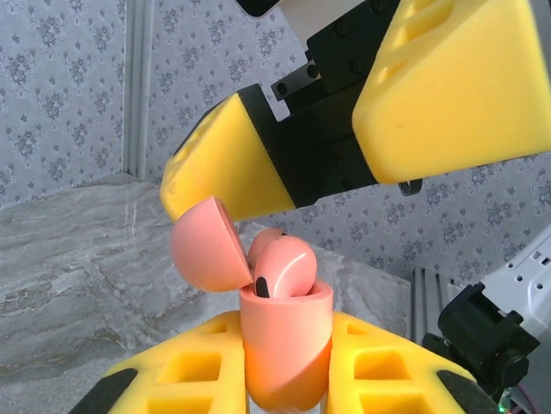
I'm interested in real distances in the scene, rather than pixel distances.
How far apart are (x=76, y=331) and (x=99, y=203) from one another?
0.34 meters

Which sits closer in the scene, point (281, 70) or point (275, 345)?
point (275, 345)

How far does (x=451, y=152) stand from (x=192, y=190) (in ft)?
0.28

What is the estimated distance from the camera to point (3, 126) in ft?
1.90

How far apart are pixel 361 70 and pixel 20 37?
2.188 ft

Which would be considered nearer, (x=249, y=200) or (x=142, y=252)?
(x=249, y=200)

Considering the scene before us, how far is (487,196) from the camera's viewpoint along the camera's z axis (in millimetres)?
627

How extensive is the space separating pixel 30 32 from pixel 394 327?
0.77m

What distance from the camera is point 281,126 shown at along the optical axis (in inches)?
6.38

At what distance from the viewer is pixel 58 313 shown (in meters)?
0.42

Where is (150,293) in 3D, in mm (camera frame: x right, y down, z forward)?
(-178, 123, 486)

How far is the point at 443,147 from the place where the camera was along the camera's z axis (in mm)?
61

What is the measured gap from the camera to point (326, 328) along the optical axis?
72 mm

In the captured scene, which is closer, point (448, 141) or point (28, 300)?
point (448, 141)

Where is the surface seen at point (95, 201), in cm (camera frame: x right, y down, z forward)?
(-36.3, -1.1, 68.5)

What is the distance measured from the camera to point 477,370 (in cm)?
35.1

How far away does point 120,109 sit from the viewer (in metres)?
0.81

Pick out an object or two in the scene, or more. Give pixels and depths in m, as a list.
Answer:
- lid (202,246): 0.068 m
- orange-red earbuds (280,269): 0.073 m
- charging case (285,346): 0.068 m
